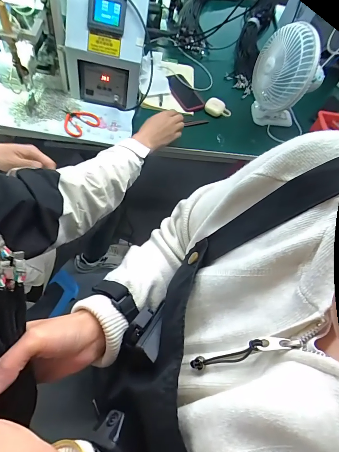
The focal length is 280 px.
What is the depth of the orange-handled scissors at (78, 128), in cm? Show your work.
Edge pixels: (63, 125), (100, 124)
Real size parallel to the image plane ≈ 10.3 cm
Apparent size = √((100 − 63)² + (125 − 124)²) = 37 px
Distance = focal length × real size ÷ apparent size = 280 × 10.3 ÷ 37 = 77.9 cm
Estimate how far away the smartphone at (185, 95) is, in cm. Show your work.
Edge pixels: (169, 75), (198, 111)
Real size parallel to the image plane ≈ 14.6 cm
Apparent size = √((198 − 169)² + (111 − 75)²) = 46 px
Distance = focal length × real size ÷ apparent size = 280 × 14.6 ÷ 46 = 88.9 cm
